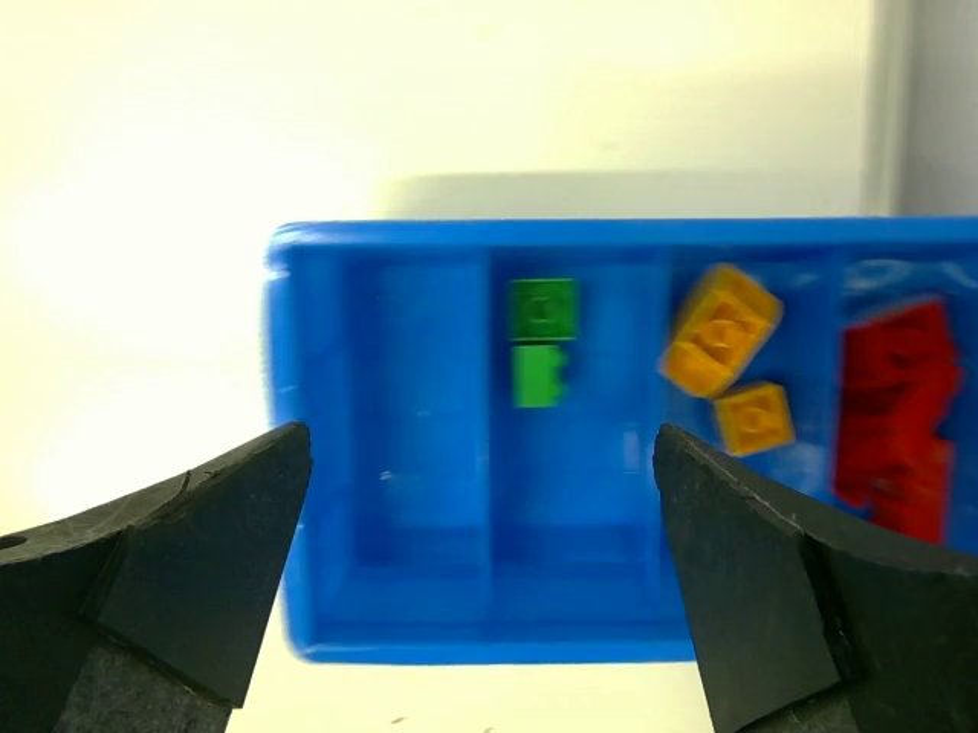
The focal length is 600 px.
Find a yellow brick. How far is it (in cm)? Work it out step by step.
Position in the image: (752, 413)
Endpoints: (721, 428), (787, 409)
Size in pixels = √((787 − 721)² + (428 − 409)²) = 69 px
Actual size ≈ 3.6 cm
Depth = focal length × actual size ÷ size in pixels = 600 × 3.6 ÷ 69 = 31.3 cm
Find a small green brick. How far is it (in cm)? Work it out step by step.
Position in the image: (541, 304)
Endpoints: (510, 311), (574, 309)
Size in pixels = √((574 − 510)² + (311 − 309)²) = 64 px
Actual size ≈ 3.3 cm
Depth = focal length × actual size ÷ size in pixels = 600 × 3.3 ÷ 64 = 30.9 cm
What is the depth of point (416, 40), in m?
0.317
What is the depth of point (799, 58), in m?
0.319
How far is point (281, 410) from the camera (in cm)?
25.9
